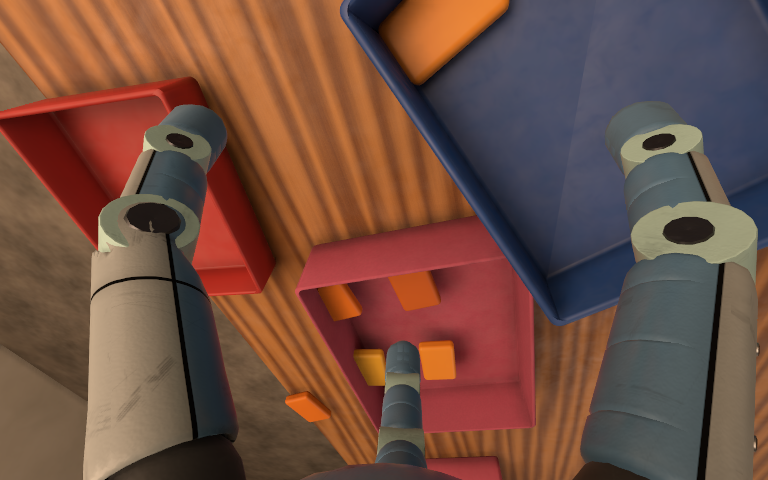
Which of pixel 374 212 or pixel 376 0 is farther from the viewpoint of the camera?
pixel 374 212

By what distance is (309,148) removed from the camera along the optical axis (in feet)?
1.837

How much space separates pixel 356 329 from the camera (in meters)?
0.822

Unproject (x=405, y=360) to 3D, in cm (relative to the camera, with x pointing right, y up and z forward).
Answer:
(1.1, -6.2, 16.9)

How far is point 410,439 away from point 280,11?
1.721ft

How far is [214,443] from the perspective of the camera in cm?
4.9

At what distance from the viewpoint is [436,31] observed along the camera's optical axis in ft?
1.310

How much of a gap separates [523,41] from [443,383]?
0.840m

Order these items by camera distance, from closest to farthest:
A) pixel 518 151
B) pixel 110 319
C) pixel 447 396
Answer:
pixel 110 319
pixel 518 151
pixel 447 396

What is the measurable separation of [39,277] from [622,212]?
284.7 cm

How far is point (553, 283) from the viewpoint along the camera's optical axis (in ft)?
1.534

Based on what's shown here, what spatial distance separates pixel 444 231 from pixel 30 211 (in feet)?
7.234

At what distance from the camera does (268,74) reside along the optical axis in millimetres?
496

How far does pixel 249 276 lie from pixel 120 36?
43.8 centimetres

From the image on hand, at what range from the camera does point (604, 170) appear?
1.383ft

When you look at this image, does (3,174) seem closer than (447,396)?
No

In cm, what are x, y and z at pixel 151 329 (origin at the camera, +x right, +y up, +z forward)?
(-3.8, -1.5, 5.4)

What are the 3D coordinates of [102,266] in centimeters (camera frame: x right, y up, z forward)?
(-5.2, -0.5, 6.1)

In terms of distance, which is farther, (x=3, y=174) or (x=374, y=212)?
(x=3, y=174)

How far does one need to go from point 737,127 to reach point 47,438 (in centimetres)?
414.1

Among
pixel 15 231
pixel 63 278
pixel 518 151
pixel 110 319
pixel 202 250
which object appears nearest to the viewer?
pixel 110 319

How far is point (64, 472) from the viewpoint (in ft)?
8.746

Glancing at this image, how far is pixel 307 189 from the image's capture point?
607mm
